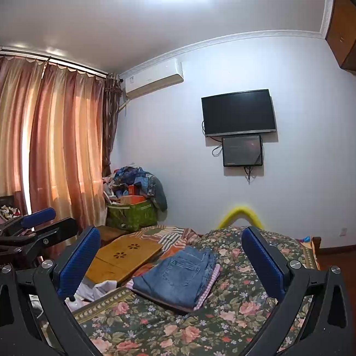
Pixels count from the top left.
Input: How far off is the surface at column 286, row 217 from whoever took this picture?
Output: ~55.7 inches
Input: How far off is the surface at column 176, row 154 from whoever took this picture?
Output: ~76.2 inches
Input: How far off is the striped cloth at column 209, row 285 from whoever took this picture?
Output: ~19.6 inches
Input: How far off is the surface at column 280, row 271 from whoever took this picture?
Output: ~2.8 inches
